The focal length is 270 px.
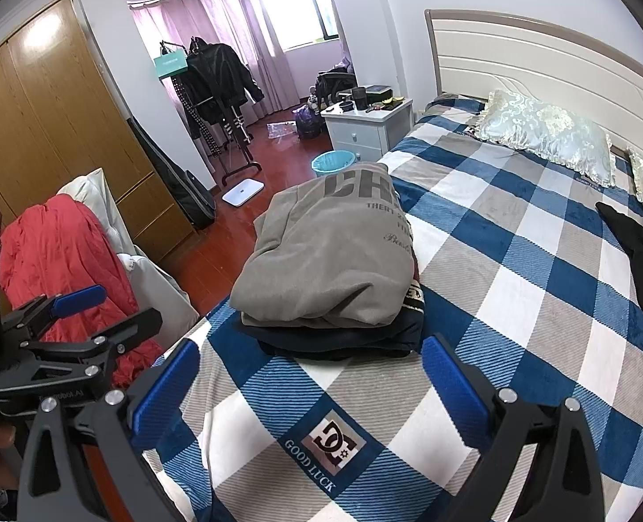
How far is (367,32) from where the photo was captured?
125.0 centimetres

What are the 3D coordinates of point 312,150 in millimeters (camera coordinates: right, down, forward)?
(-76, -1005, 2321)

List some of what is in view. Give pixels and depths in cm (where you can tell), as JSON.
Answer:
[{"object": "loose black garment", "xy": [638, 251]}, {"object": "wooden wardrobe", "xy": [59, 123]}, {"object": "checked bed", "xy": [509, 287], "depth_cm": 52.9}, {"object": "folded dark navy garment", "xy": [346, 339], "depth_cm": 40.2}, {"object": "folded grey sweatshirt", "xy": [333, 259], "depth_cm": 36.8}]

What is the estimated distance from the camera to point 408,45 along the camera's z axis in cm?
120.1

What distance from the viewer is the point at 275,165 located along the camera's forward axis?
7.545 feet

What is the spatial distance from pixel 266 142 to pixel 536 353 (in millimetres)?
2994

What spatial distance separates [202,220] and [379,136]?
135.4 cm

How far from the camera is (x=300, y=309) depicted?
1.140ft

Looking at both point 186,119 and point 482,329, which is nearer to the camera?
point 482,329

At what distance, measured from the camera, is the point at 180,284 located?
1.551 metres

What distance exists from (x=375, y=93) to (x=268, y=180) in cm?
111.4

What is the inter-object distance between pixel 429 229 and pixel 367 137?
1.062 metres

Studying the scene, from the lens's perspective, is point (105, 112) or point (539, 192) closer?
point (539, 192)

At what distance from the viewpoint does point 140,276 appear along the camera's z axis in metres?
0.888

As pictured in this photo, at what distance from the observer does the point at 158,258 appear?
162.0 cm

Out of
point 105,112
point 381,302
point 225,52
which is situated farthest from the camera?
point 225,52

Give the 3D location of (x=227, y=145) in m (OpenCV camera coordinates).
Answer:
(-1.126, -1.399, 2.898)

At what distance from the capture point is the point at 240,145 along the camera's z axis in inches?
85.52
